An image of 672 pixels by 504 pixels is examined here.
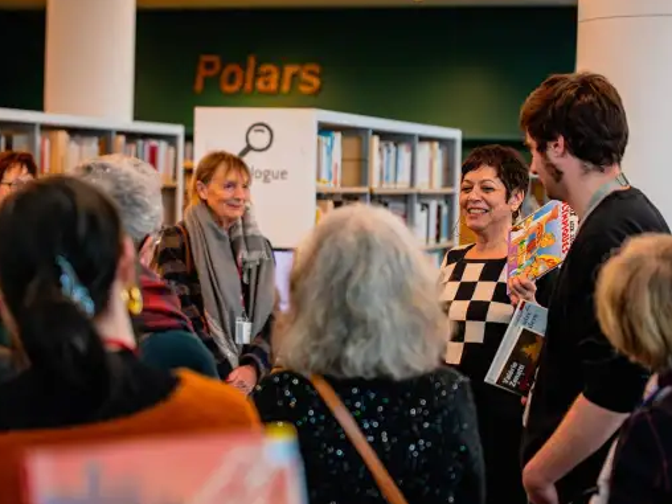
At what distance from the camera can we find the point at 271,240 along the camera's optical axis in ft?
22.3

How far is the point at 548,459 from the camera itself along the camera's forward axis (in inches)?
104

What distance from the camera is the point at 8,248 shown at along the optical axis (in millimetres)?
1630

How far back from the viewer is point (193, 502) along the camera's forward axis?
129cm

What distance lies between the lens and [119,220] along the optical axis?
1696 mm

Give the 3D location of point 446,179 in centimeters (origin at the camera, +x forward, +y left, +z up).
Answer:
(1006, -91, 60)

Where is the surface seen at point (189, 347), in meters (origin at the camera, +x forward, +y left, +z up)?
(2.43, 0.29, -0.19)

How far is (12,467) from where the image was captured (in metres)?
1.52

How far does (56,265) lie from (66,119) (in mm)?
6155

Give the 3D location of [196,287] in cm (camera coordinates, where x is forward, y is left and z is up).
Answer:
(438, 50, -13)

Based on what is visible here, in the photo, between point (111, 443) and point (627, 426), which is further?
point (627, 426)

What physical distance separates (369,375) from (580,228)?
30.8 inches

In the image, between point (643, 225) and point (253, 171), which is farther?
point (253, 171)

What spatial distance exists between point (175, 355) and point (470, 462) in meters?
0.62

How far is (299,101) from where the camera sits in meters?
13.6

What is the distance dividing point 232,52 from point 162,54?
846 mm

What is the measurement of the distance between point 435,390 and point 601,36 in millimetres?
4428

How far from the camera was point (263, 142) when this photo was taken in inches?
270

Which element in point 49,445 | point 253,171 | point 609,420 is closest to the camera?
point 49,445

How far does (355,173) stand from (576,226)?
183 inches

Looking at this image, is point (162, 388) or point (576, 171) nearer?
point (162, 388)

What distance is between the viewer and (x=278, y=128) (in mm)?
6881

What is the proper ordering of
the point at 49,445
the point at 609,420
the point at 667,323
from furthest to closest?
the point at 609,420 > the point at 667,323 > the point at 49,445
